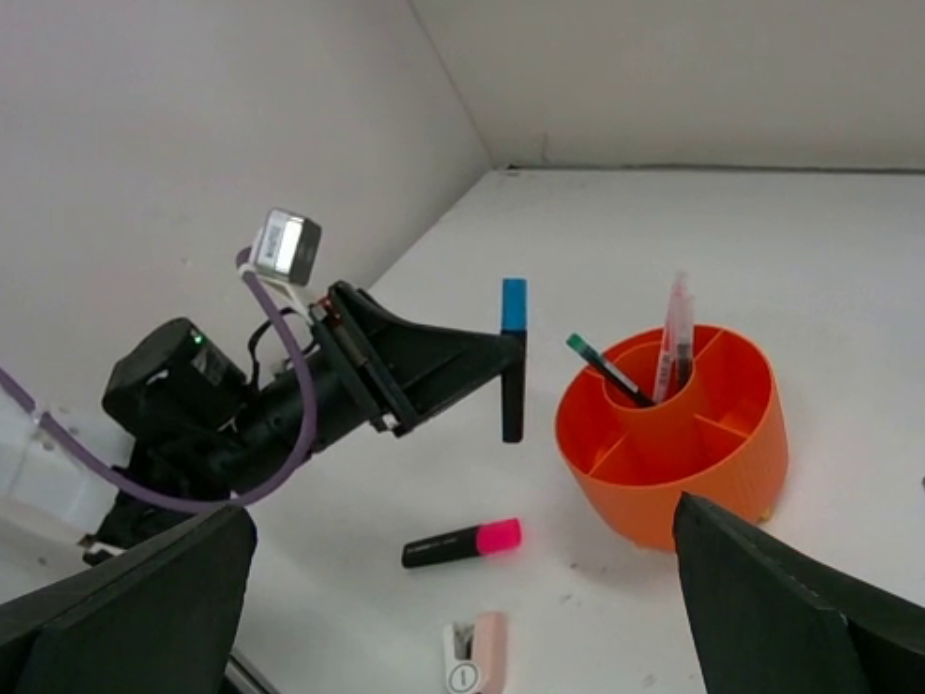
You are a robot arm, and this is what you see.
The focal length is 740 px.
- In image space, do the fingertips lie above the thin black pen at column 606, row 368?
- no
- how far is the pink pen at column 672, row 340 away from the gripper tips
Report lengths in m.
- 0.351 m
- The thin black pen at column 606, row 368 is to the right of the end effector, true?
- yes
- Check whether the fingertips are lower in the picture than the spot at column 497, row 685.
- no
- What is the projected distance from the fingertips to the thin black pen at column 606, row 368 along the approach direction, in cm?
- 25.8 cm
